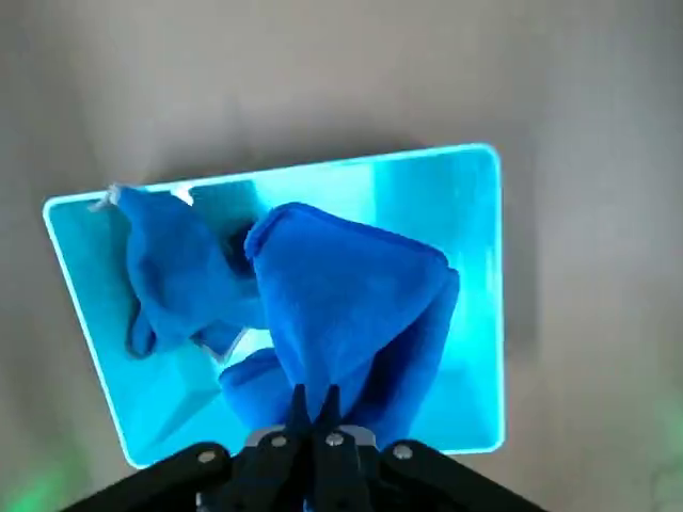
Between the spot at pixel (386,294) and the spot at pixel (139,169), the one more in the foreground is the spot at pixel (386,294).
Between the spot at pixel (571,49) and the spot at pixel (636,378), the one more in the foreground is the spot at pixel (571,49).
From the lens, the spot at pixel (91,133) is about 37.1 centimeters away.
